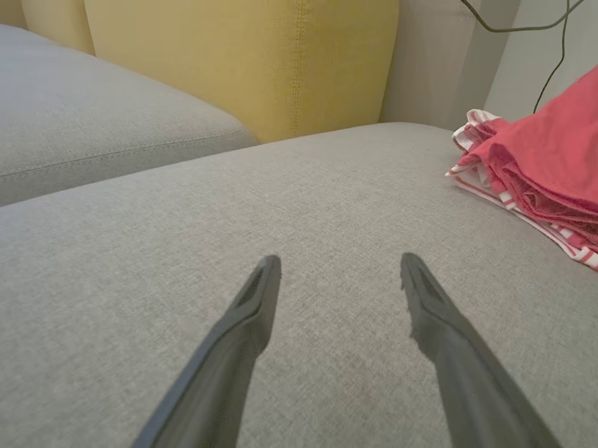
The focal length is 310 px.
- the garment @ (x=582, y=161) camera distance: 22.8 cm
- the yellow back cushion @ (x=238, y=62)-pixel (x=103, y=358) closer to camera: Pixel (x=103, y=358)
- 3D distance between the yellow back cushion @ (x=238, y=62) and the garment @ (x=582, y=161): 58.8 cm
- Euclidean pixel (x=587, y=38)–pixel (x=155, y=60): 103.4 cm
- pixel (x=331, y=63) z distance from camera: 58.0 cm
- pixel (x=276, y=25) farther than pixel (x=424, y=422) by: 41.5 cm
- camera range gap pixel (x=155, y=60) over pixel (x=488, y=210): 58.9 cm
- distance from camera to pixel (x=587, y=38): 56.5 cm
